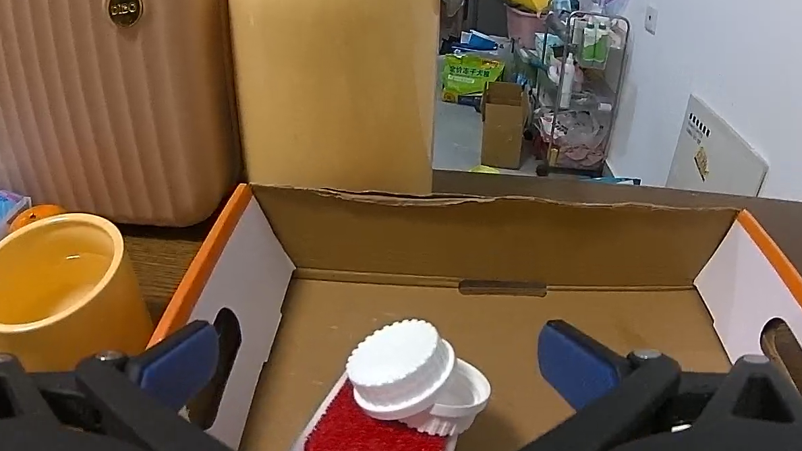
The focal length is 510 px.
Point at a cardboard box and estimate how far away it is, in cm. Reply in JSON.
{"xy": [506, 105], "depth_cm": 194.6}
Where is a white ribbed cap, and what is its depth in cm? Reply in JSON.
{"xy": [398, 367], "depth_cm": 16.9}
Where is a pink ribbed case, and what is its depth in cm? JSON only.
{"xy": [45, 99], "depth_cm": 29.8}
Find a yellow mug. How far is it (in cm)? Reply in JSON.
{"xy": [52, 297], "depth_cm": 25.4}
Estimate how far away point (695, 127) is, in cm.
117.0
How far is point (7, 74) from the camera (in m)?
0.29
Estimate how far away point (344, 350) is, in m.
0.28
